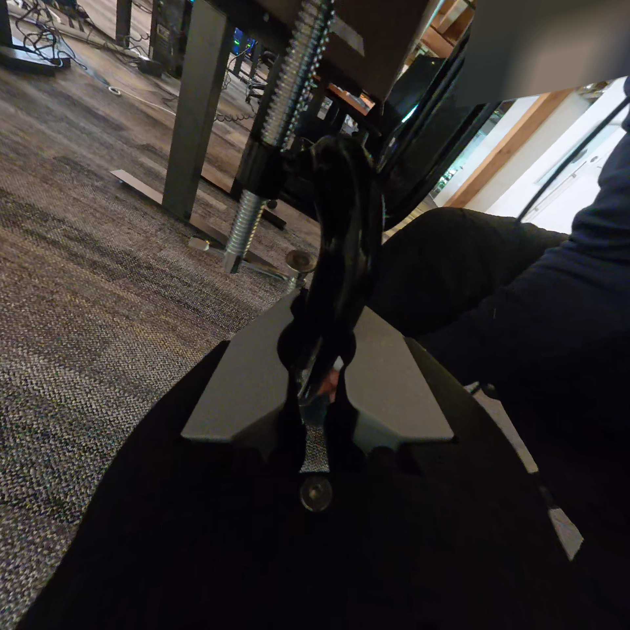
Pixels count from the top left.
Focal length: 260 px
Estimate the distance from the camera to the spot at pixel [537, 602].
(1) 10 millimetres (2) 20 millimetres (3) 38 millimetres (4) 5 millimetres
(3)
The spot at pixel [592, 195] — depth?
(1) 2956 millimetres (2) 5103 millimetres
(1)
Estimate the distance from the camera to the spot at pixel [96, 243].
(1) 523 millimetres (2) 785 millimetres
(2)
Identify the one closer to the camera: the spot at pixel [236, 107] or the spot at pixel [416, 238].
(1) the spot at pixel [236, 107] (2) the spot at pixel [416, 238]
(2)
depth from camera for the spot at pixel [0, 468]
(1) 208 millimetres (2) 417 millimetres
(2)
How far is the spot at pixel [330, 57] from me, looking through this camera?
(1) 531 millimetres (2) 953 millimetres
(1)
